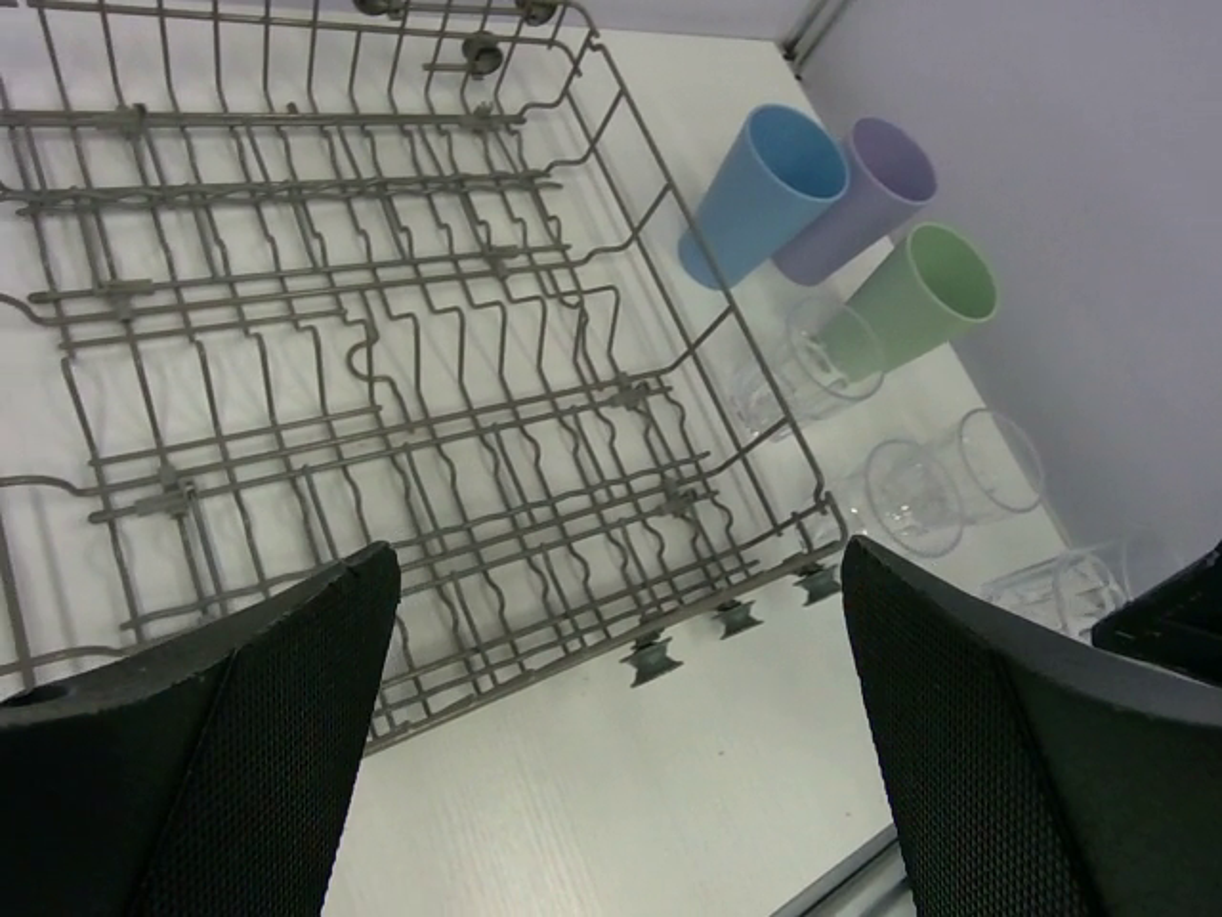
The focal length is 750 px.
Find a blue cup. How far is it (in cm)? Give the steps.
Pixel: (766, 195)
Edge pixels: (702, 234), (824, 130)
Size in the image = √((824 − 702)² + (234 − 130)²) = 160 px
Physical size ≈ 11.5 cm
Distance = focal length × physical size ÷ size in the image = 750 × 11.5 ÷ 160 = 53.9 cm
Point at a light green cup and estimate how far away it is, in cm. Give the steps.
Pixel: (909, 281)
Edge pixels: (848, 377), (975, 250)
Size in the image = √((975 − 848)² + (377 − 250)²) = 180 px
Physical size ≈ 13.9 cm
Distance = focal length × physical size ÷ size in the image = 750 × 13.9 ÷ 180 = 57.9 cm
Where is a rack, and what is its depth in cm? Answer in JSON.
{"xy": [346, 262], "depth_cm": 48.7}
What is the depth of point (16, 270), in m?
0.401
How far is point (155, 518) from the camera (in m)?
0.381
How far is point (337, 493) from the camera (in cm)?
42.5
